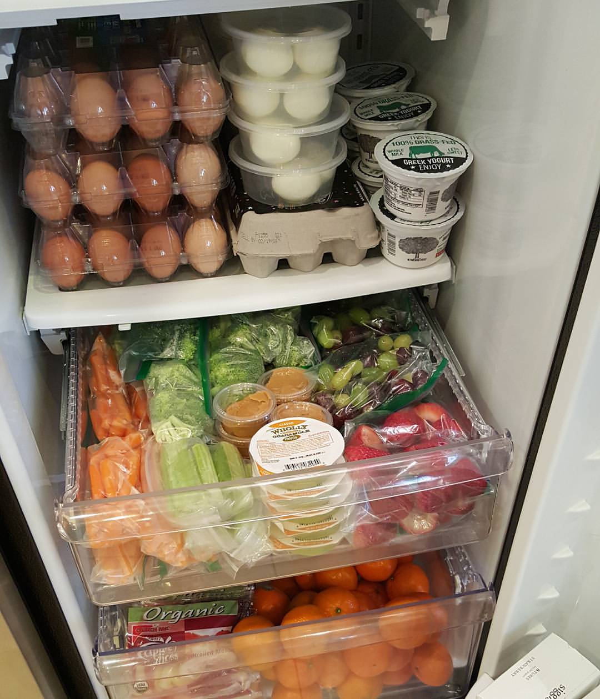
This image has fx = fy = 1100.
1. 40 centimetres of clearance, enough for the stacked egg carton at (121, 147)? True or false?
True
2. will need to grip the bag of strawberries at (415, 474), how wide is it
Roughly is fine. Answer in a sentence.
The physical width of the bag of strawberries at (415, 474) comes out to 15 centimetres.
3. what depth is the plastic storage bin at (270, 564) at
Roughly is fine. Answer in a sentence.
The plastic storage bin at (270, 564) appears at a camera distance of 106 centimetres.
4. Estimate the true distance between the plastic storage bin at (270, 564) and the bag of strawberries at (415, 474). Roughly is fine. Answer in a sentence.
The Euclidean distance from the plastic storage bin at (270, 564) to the bag of strawberries at (415, 474) measures 17 centimetres.
5. what length is the plastic storage bin at (270, 564)
Roughly is fine. Answer in a sentence.
In real life, the plastic storage bin at (270, 564) is about 42 centimetres long.
